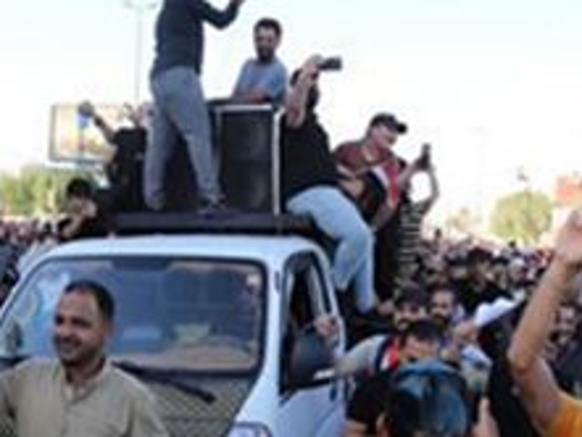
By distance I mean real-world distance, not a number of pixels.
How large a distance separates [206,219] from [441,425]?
4.51 m

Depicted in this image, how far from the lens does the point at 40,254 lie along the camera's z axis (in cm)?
613

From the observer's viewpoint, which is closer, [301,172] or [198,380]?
[198,380]

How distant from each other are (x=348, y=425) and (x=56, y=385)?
194cm

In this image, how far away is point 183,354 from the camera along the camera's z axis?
545 cm

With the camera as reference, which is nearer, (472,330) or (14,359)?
(14,359)

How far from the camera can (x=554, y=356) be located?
6.51 meters

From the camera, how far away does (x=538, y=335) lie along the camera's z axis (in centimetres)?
312

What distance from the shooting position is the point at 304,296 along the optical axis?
20.5ft

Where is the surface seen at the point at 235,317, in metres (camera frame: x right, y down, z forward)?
(-0.28, 0.49, 5.63)

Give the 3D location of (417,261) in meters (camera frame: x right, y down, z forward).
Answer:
(1.14, 0.40, 10.38)

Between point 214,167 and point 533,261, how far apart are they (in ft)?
61.0

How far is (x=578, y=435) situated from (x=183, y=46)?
4.66 m

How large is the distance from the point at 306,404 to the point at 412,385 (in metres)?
3.21

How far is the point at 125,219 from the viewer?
699 cm

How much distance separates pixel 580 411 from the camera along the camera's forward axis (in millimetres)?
3283

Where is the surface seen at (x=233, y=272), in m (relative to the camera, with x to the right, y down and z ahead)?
(-0.30, 0.28, 5.79)

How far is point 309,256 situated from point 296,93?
4.59ft

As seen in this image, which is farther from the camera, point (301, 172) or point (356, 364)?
point (301, 172)

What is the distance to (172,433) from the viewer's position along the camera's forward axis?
16.2ft

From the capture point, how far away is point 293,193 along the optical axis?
743 cm
